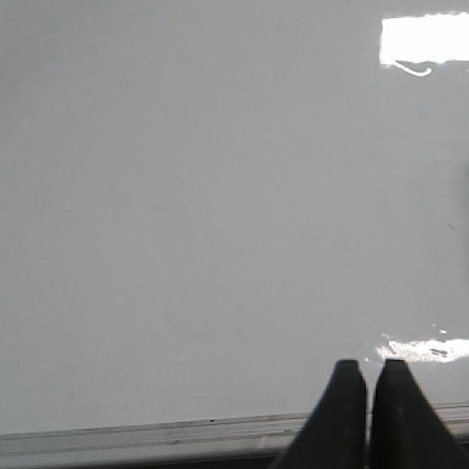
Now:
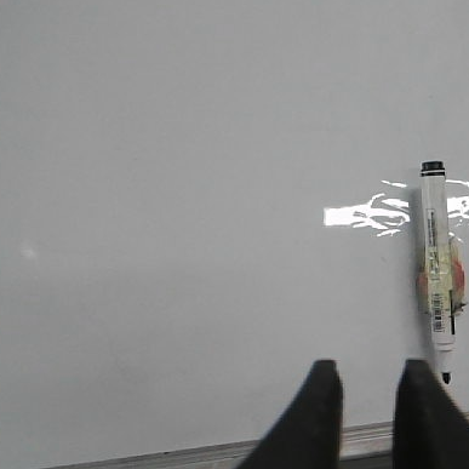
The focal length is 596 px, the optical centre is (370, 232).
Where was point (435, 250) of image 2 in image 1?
out of view
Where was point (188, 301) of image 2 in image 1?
[248, 258]
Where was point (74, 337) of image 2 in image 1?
[130, 289]
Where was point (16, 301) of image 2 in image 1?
[78, 250]
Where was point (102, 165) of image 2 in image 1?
[176, 127]
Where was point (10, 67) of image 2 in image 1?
[103, 42]
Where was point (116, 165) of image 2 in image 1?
[190, 128]
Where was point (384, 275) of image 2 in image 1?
[452, 242]
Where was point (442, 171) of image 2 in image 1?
out of view
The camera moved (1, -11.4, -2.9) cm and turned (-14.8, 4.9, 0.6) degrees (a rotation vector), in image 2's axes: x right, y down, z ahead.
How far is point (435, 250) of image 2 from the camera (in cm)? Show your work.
Match in image 1: out of view, so can't triangulate
Estimated depth ~ 36.0 cm
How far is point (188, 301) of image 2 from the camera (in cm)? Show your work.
Match in image 1: (248, 258)
Lens distortion: small
With the camera's turn undone = (248, 258) rotated by (14.8, -4.9, -0.6) degrees = (190, 102)
Disparity in y = 102 - 301 = -199 px
Pixels from centre = 102 - 232 = -130 px
Depth = (focal length * move down - pixels from centre * move ahead) / disparity = (596 * (-11.4) - (-130) * (-2.9)) / (-199) = (-6794.4 - 377) / (-199) = -7171.4 / (-199) = 36.0 cm
